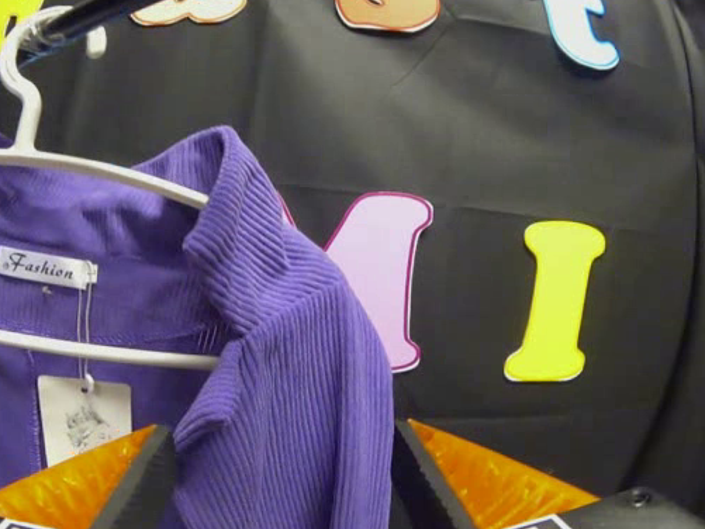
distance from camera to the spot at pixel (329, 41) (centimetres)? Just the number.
67.8
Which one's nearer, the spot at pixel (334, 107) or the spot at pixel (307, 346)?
spot at pixel (307, 346)
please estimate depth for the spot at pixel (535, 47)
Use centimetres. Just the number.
70.2
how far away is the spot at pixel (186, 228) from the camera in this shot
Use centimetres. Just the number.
20.8
